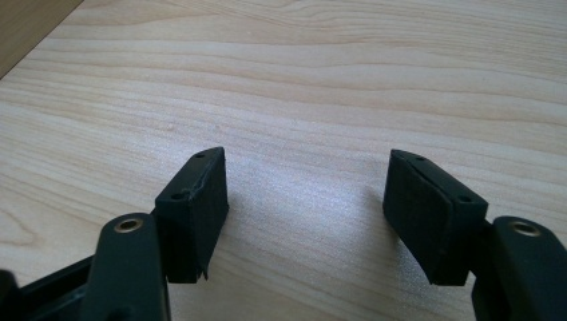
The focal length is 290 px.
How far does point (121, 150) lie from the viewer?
0.12 m

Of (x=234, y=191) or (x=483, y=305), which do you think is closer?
(x=483, y=305)

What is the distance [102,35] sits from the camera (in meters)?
0.15

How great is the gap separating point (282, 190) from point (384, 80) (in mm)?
75

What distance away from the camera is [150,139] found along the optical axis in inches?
4.78

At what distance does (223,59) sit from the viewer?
0.475ft

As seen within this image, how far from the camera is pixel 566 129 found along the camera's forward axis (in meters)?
0.13

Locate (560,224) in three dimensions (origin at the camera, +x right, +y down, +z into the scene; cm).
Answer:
(10.1, 2.3, 10.5)

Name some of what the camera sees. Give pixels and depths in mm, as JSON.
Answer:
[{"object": "box wall", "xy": [26, 20], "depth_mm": 144}]

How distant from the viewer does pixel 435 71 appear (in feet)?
0.47

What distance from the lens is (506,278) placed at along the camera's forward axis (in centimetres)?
5.4

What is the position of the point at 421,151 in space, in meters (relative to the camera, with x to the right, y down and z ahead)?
(0.057, -0.003, 0.120)

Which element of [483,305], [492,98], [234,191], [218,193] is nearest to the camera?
[483,305]

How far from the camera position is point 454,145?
121 mm

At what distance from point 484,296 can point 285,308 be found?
0.178 ft

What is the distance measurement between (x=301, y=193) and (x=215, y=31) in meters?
0.10

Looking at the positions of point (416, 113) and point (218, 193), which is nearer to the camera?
point (218, 193)

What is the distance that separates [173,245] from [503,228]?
0.07 metres
